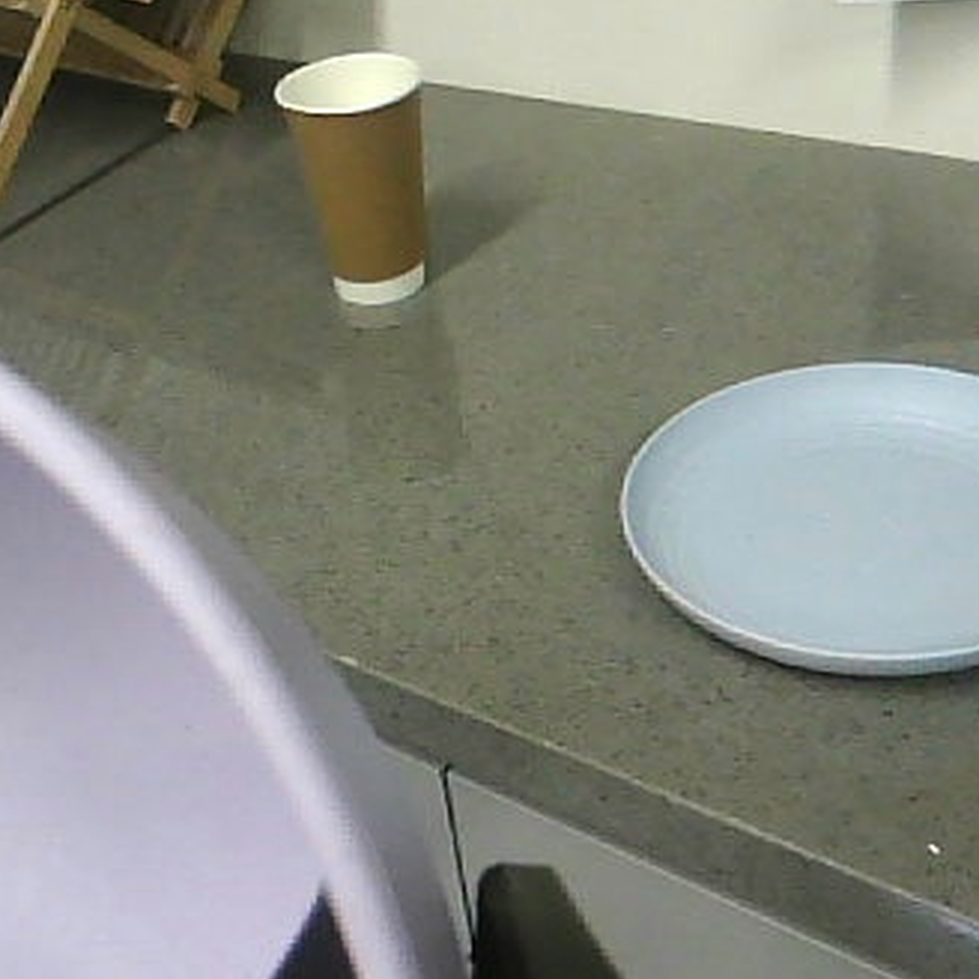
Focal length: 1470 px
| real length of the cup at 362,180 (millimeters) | 152 |
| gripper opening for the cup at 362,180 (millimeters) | 73 |
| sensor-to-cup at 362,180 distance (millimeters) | 879 |
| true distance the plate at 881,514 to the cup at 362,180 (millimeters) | 377 |
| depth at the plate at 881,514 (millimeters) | 699 |
